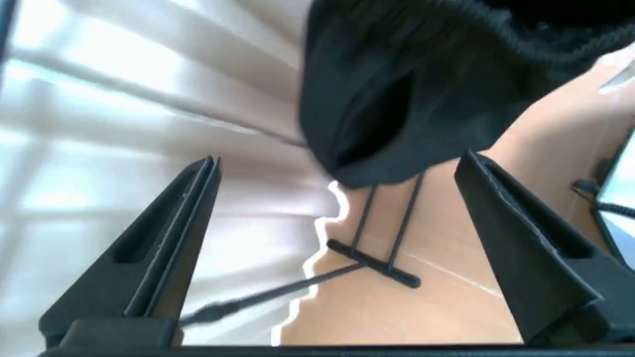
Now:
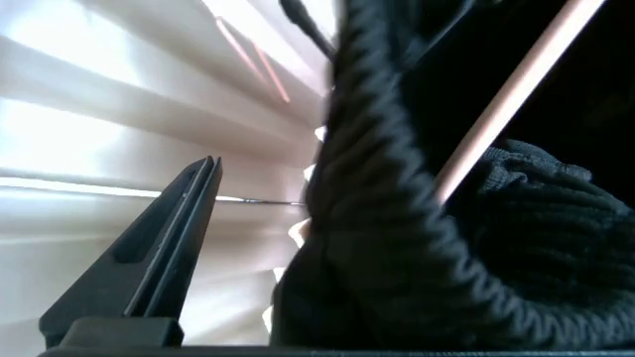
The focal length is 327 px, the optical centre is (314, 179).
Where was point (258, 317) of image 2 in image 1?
[298, 266]
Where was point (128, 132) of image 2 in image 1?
[184, 63]
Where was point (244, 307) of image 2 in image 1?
[285, 250]
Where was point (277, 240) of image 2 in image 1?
[317, 191]
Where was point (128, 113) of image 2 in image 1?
[184, 44]
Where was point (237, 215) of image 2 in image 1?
[280, 159]
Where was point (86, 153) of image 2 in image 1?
[149, 78]
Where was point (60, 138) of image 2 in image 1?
[127, 61]
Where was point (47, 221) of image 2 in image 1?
[118, 137]
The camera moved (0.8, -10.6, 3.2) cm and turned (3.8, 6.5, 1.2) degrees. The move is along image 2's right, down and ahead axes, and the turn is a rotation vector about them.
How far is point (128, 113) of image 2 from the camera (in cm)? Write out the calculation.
Match in image 1: (184, 44)
Lens distortion: small
Corrected for the turn = (184, 44) rotated by (-3.8, -6.5, -1.2) degrees = (140, 65)
Disparity in y = 65 - 113 = -48 px
Pixels from centre = 65 - 179 = -114 px
Depth = (focal length * move down - pixels from centre * move ahead) / disparity = (327 * (-10.6) - (-114) * 3.2) / (-48) = (-3466.2 - (-364.8)) / (-48) = -3101.4 / (-48) = 64.6 cm
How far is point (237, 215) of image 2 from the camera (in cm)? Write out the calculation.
Match in image 1: (280, 159)
Lens distortion: small
Corrected for the turn = (280, 159) rotated by (-3.8, -6.5, -1.2) degrees = (242, 182)
Disparity in y = 182 - 215 = -33 px
Pixels from centre = 182 - 179 = 3 px
Depth = (focal length * move down - pixels from centre * move ahead) / disparity = (327 * (-10.6) - 3 * 3.2) / (-33) = (-3466.2 - 9.6) / (-33) = -3475.8 / (-33) = 105.3 cm
